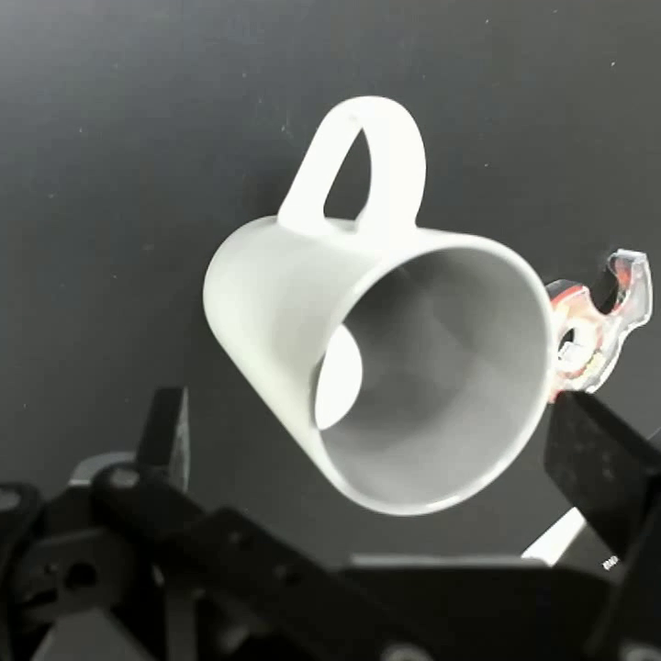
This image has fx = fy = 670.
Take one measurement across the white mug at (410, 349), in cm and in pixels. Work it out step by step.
Physical size ≈ 12.5 cm
Edge pixels: (287, 195), (504, 468)
Size in pixels = √((504 - 287)² + (468 - 195)²) = 349 px
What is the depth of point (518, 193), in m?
0.34
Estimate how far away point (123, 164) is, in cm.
27.2
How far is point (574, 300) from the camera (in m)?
0.35
